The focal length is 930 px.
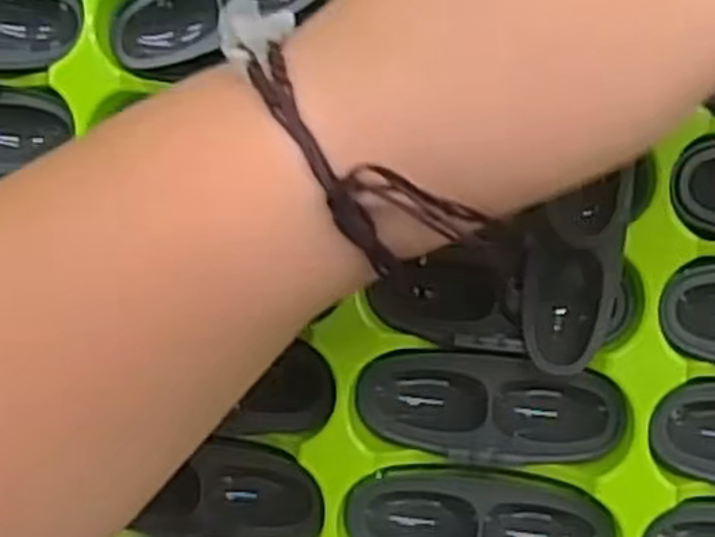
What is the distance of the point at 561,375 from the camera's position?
0.237 metres

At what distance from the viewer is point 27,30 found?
0.260 m

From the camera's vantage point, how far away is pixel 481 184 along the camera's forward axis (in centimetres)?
15.6

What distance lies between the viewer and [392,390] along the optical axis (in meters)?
0.252

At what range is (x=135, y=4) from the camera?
0.250 m

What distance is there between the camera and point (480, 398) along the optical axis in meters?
0.250

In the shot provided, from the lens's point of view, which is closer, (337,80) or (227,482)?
(337,80)

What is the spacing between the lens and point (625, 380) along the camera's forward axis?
0.767 feet

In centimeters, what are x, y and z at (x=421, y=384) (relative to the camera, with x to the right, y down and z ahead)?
(1.7, 3.1, 25.2)

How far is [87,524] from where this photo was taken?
0.729 ft

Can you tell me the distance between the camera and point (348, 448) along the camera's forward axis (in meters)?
0.243

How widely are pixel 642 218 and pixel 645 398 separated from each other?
45mm

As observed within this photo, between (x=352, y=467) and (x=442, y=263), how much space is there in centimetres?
5.8

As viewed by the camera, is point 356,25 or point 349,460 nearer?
point 356,25

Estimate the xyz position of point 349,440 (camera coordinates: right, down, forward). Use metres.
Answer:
(-0.002, 0.044, 0.243)

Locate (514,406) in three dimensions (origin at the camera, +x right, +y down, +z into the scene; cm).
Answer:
(4.2, 3.6, 24.8)

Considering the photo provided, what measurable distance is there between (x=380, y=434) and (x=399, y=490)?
0.051ft

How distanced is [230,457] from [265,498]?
15mm

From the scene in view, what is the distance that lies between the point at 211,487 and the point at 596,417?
0.345 ft

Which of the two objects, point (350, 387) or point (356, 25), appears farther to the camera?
point (350, 387)
